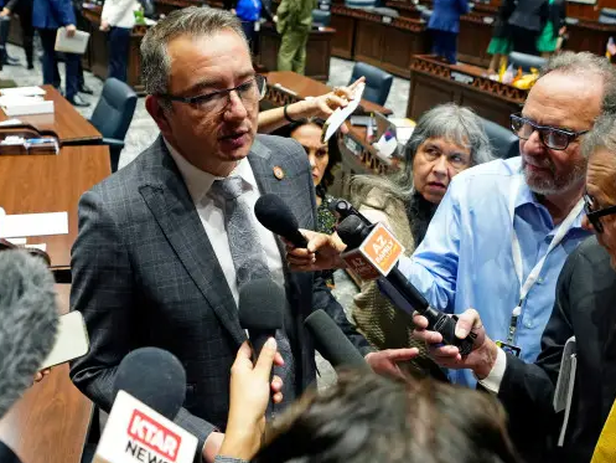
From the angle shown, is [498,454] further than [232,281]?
No

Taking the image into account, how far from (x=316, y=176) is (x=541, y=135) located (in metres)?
2.37

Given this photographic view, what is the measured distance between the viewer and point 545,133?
2014 millimetres

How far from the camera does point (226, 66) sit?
5.04ft

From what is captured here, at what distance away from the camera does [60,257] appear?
9.12 ft

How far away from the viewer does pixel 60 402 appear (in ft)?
7.06

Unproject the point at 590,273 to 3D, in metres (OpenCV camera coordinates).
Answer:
(0.67, 0.10, 1.70)

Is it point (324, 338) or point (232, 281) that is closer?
point (324, 338)

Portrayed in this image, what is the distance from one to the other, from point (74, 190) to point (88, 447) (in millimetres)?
2160

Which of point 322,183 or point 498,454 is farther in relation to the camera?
point 322,183

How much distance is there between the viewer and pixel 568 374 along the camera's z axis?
167 centimetres

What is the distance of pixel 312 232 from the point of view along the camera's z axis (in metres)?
1.83

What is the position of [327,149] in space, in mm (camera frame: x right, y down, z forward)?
(115, -521, 4413)

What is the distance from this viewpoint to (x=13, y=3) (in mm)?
8749

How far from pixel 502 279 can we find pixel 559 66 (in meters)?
0.67

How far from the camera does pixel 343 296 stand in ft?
15.0

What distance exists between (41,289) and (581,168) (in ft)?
5.41

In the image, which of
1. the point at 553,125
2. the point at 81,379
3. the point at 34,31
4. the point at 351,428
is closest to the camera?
the point at 351,428

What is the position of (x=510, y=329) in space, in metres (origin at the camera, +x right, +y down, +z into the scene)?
(0.61, 0.30, 2.13)

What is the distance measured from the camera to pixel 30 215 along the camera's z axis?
10.4ft

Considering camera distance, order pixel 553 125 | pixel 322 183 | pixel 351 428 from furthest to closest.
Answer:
pixel 322 183 → pixel 553 125 → pixel 351 428

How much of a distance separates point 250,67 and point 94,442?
0.99 m

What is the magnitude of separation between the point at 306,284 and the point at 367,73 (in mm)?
4551
